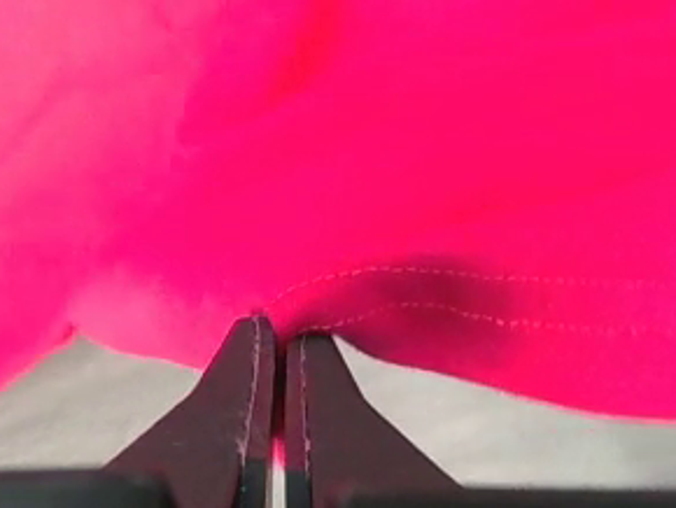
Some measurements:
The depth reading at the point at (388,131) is 0.317 metres.
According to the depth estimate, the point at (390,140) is 0.316 metres from the camera.
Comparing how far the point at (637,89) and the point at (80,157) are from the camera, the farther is the point at (80,157).
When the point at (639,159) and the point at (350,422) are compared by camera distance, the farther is the point at (639,159).
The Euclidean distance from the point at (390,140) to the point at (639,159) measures 0.082 metres.
